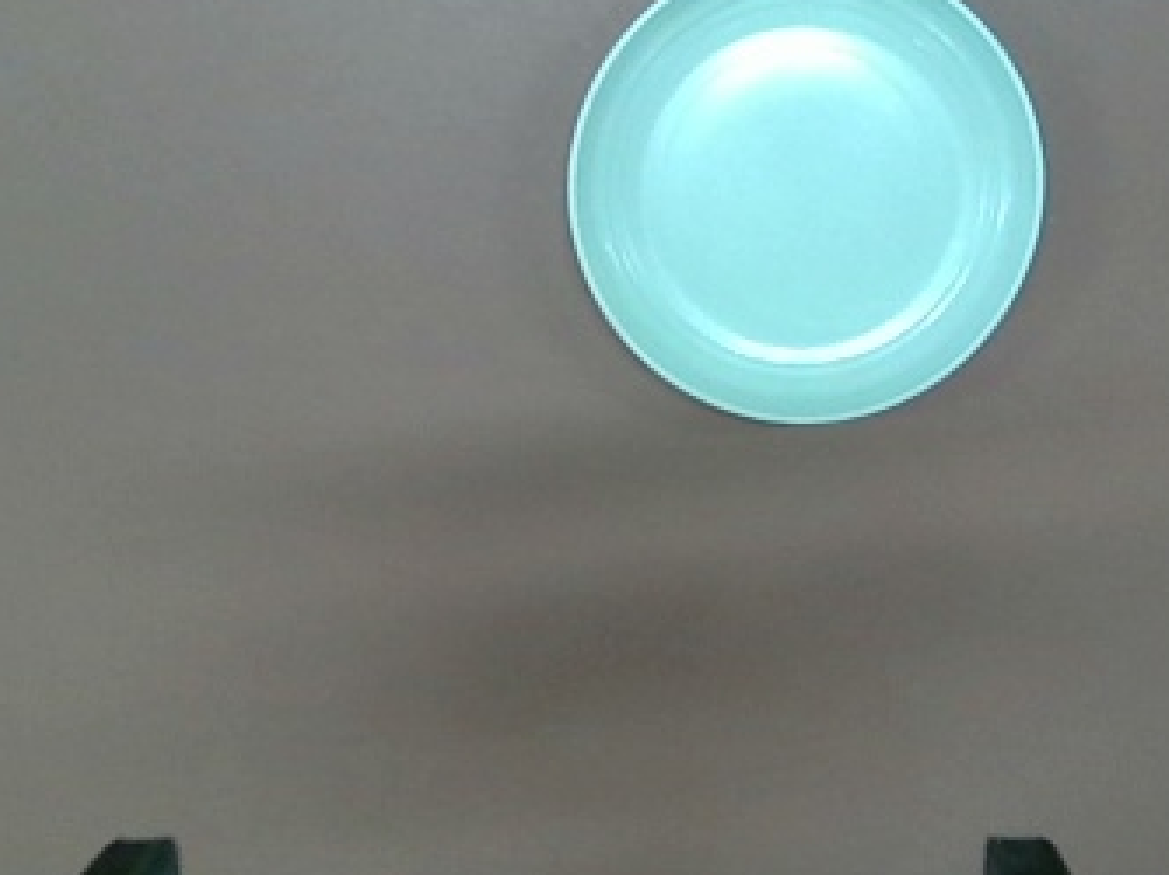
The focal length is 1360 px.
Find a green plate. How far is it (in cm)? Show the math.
Location: (806, 162)
Edges: (637, 353), (976, 14)
Apparent size = √((976 - 637)² + (353 - 14)²) = 479 px
Physical size ≈ 19.7 cm
Depth = focal length · physical size / apparent size = 1360 · 19.7 / 479 = 55.9 cm
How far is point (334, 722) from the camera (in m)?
0.628
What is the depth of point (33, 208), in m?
0.587
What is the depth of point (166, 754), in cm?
63.0
